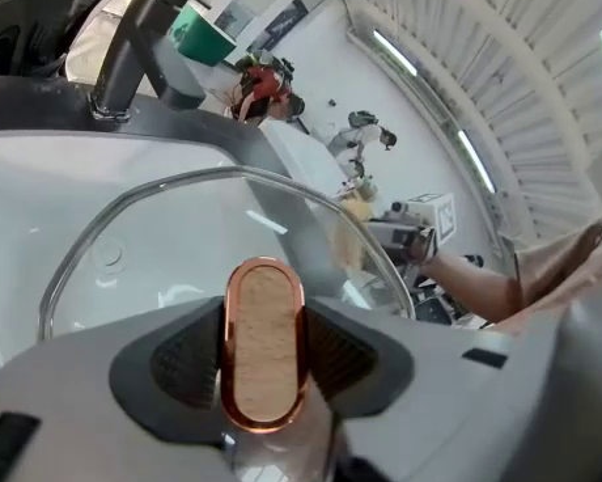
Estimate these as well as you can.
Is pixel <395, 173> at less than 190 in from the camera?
yes

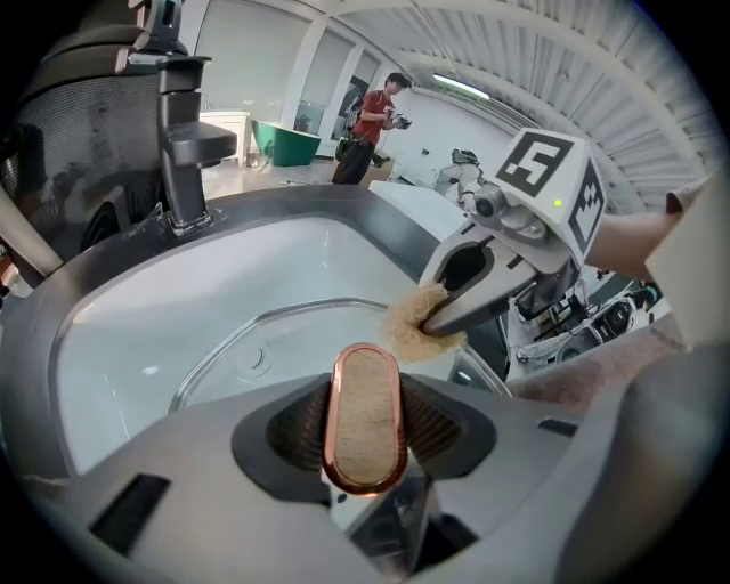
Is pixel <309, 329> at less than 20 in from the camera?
yes

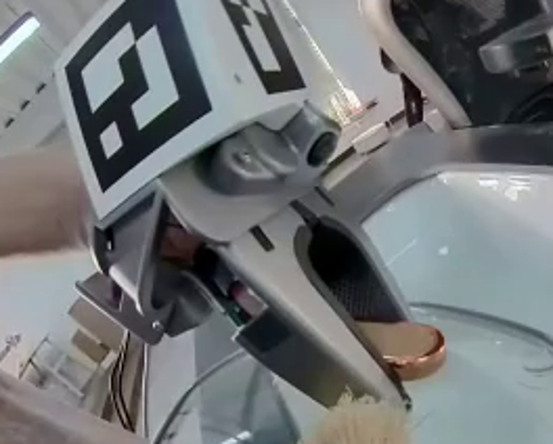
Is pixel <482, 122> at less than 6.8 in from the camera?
no

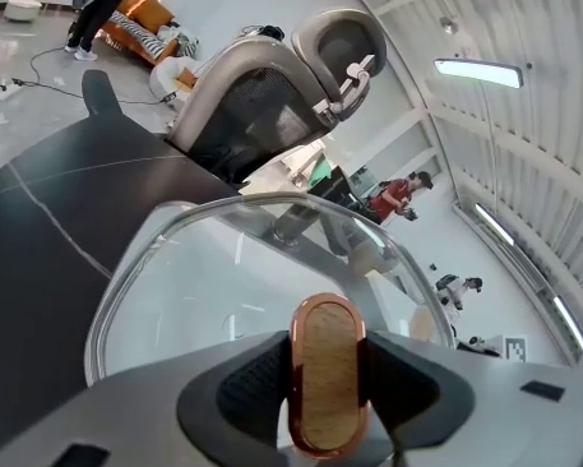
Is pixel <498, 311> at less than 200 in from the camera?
yes

